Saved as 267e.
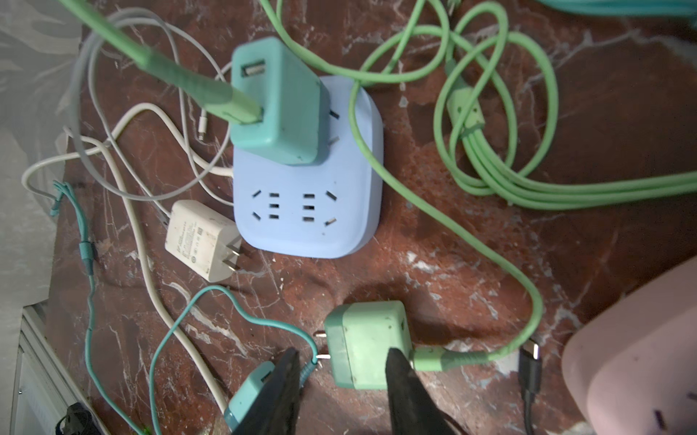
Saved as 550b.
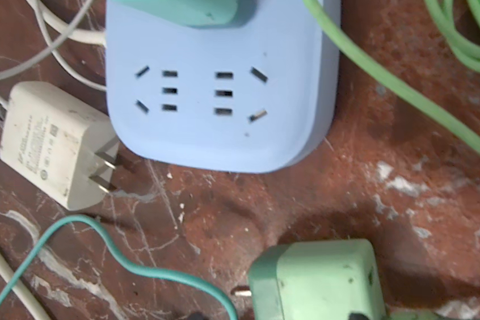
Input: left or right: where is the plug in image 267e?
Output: left
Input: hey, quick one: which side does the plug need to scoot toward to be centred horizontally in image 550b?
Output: right
